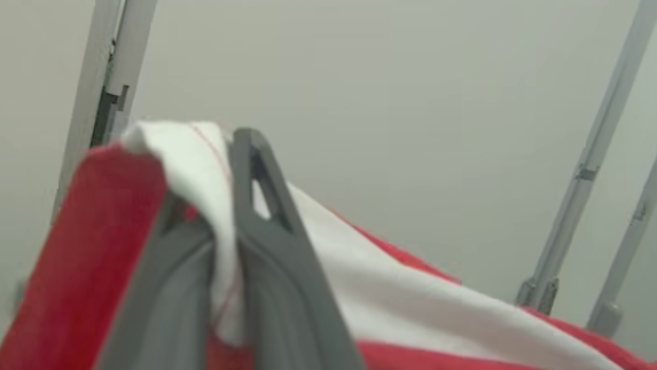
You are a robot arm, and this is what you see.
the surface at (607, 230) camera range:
143.6 centimetres
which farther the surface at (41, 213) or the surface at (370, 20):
the surface at (370, 20)
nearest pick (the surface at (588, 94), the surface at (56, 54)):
the surface at (56, 54)
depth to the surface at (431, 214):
107.8 centimetres
